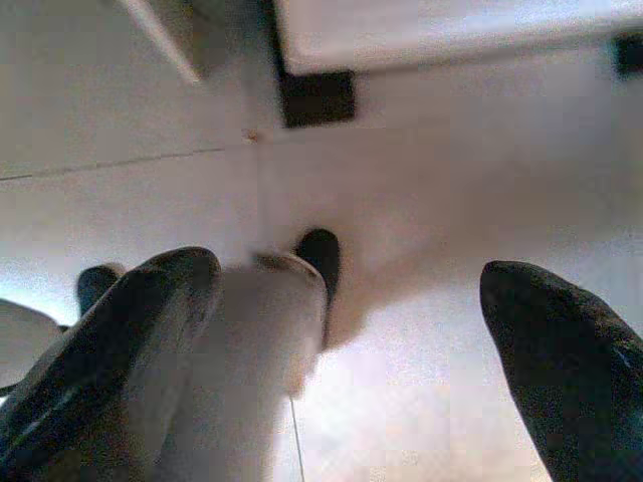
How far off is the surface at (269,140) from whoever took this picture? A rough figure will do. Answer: 59 centimeters
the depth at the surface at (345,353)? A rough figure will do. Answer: 63 centimeters
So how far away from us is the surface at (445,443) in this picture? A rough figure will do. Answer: 63 centimeters
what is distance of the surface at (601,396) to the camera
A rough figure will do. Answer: 6 centimeters
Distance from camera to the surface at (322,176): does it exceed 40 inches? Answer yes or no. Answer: No
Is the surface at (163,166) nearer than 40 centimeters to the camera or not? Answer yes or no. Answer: No
